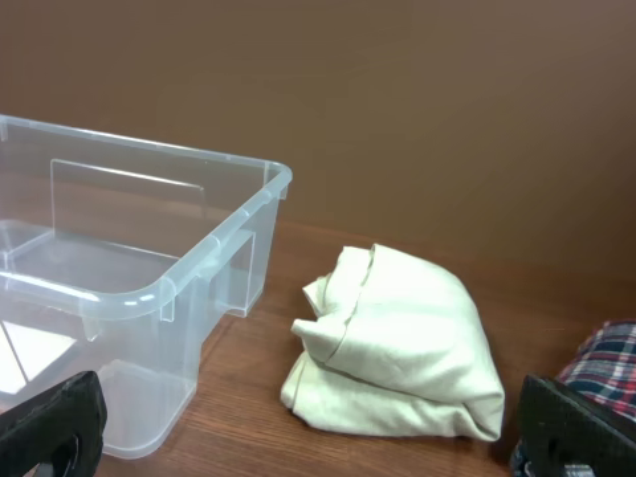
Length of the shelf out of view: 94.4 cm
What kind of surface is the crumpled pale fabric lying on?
A brown wooden surface
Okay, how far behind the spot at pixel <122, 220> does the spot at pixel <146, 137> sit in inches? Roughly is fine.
5 inches
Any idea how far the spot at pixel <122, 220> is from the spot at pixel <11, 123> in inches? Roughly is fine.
6 inches
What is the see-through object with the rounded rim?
It is a clear plastic storage bin.
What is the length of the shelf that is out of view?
94.4 cm
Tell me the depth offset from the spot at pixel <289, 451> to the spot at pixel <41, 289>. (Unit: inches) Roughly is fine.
-4 inches
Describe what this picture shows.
A robot's gripper fingers frame a wooden surface holding a clear plastic bin and a crumpled cream cloth, with a plaid fabric item at the right edge and a plain brown wall behind.
